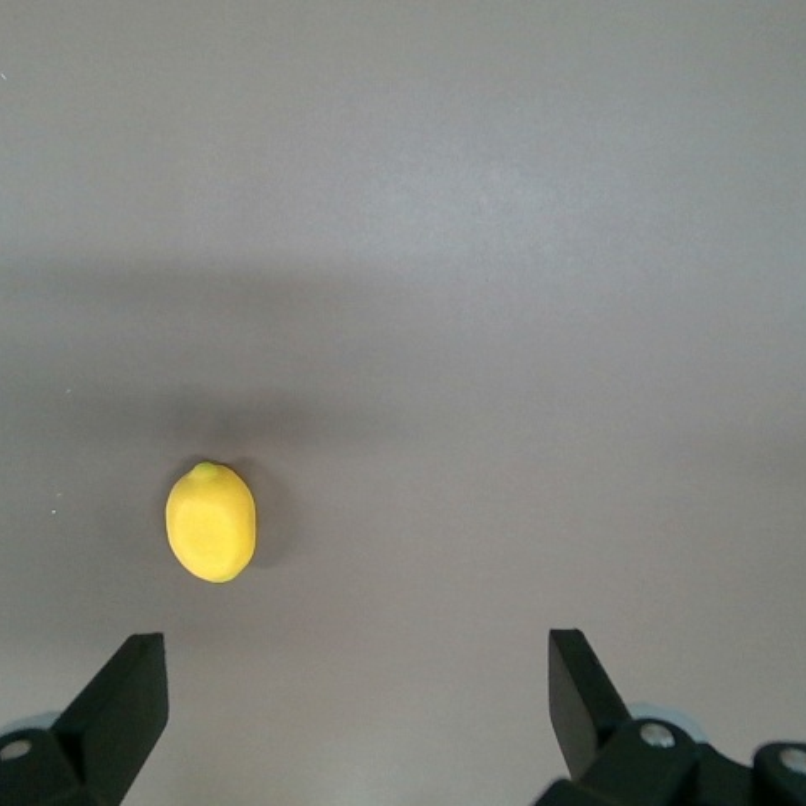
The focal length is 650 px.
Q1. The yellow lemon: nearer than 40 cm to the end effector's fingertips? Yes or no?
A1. Yes

